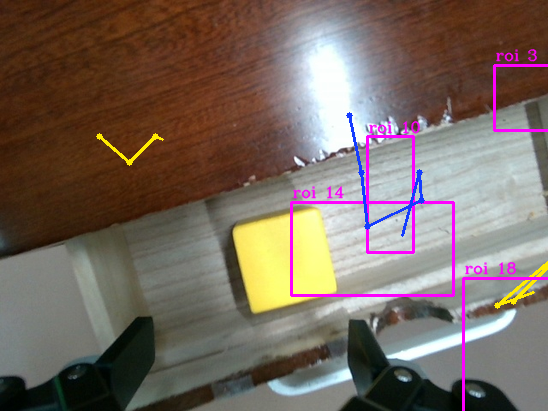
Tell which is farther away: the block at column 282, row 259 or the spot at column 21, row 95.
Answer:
block at column 282, row 259
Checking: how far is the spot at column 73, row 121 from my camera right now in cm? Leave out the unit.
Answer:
13.5
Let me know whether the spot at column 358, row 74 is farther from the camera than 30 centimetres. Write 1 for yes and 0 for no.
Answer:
0
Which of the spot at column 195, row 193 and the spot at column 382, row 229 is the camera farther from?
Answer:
spot at column 382, row 229
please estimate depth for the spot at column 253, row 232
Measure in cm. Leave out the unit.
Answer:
18.0
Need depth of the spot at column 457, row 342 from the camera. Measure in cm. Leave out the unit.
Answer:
20.7
